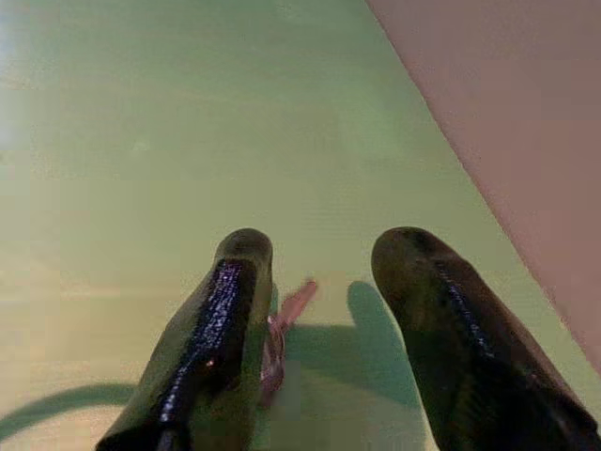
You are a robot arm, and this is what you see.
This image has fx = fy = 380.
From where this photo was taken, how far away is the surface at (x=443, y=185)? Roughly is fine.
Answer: 21 cm
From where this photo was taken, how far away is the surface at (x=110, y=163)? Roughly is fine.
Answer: 15 cm
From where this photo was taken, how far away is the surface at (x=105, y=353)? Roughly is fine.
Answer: 11 cm
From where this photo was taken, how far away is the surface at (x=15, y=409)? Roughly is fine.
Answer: 10 cm
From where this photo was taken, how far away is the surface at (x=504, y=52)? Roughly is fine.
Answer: 21 cm
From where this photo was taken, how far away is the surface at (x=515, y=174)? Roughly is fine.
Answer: 20 cm
